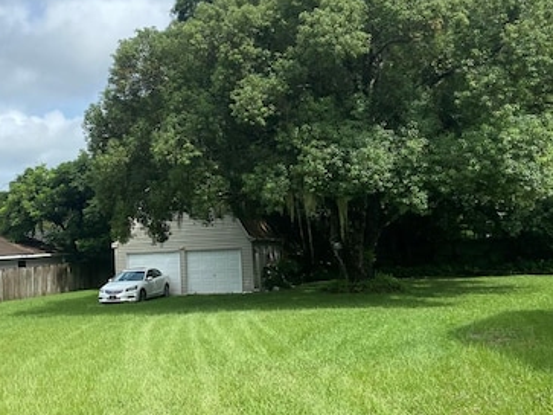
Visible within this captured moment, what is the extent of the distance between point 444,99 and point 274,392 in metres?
12.5

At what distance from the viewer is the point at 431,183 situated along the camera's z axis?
50.0ft

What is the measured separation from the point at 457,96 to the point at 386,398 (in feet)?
35.6

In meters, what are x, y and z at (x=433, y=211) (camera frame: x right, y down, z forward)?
(6.29, 0.15, 26.81)

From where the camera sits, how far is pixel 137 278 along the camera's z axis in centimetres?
2328

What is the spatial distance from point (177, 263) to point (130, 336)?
607 inches

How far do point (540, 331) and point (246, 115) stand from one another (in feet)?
26.1

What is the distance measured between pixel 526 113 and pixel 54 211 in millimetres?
22709

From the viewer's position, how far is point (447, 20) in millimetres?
15647

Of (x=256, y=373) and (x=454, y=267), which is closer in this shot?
(x=256, y=373)

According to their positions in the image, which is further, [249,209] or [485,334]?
[249,209]

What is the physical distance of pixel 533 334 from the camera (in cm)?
909

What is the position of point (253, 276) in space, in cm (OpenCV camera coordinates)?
(-93, 276, 2570)

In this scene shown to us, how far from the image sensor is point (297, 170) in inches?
572

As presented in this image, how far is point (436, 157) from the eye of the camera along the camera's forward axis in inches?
584

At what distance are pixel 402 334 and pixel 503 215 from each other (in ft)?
61.4

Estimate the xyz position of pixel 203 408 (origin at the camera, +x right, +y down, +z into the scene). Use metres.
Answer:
(-0.65, 1.77, 5.67)

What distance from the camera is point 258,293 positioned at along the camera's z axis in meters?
22.7

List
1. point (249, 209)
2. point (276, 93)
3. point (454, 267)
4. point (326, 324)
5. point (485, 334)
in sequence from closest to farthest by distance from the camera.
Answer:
point (485, 334), point (326, 324), point (276, 93), point (249, 209), point (454, 267)

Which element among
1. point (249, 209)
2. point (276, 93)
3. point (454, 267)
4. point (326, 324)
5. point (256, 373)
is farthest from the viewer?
point (454, 267)

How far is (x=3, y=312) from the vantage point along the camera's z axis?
18713mm

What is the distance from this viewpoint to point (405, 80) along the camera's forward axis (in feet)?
54.5
